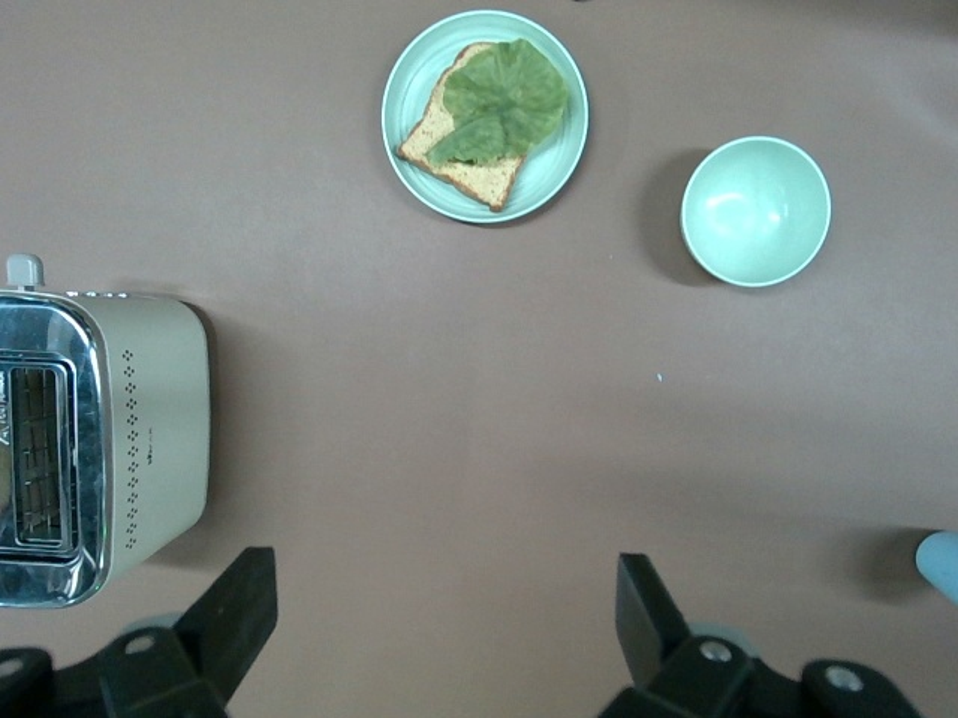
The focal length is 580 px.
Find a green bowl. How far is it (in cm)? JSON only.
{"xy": [755, 211], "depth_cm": 56.7}
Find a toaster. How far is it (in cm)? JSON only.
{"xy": [98, 448], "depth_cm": 44.5}
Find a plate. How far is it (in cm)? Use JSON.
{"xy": [407, 90], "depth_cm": 56.9}
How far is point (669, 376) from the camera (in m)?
0.599
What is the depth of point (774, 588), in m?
0.615
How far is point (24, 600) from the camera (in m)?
0.464
